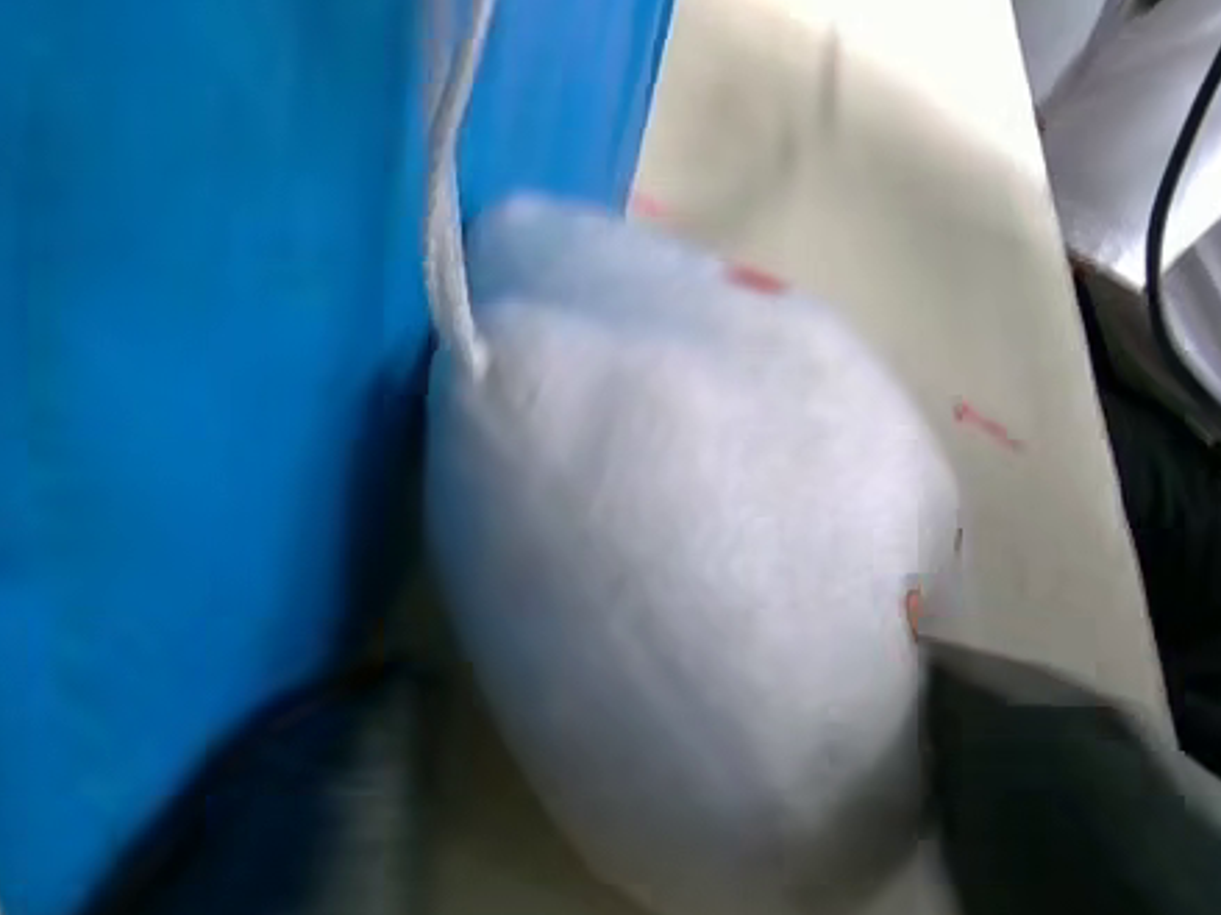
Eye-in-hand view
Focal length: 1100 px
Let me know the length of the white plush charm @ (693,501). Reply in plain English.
The estimate for the length of the white plush charm @ (693,501) is 5.2cm.
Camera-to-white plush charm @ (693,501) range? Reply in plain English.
From the lens, the white plush charm @ (693,501) is about 7.6cm away.
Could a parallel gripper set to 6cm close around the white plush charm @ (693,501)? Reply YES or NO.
YES.
